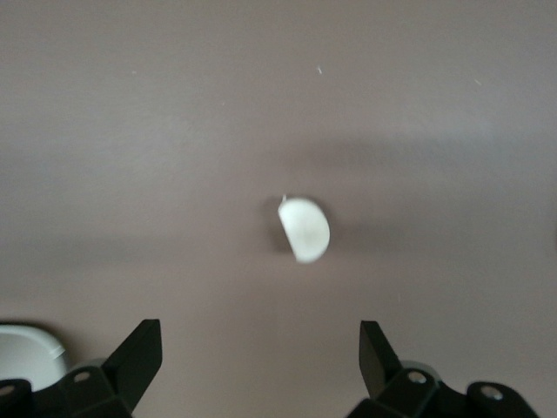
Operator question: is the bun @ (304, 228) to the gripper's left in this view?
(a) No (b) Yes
a

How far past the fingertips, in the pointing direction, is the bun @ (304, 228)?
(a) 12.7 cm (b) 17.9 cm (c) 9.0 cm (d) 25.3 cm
b

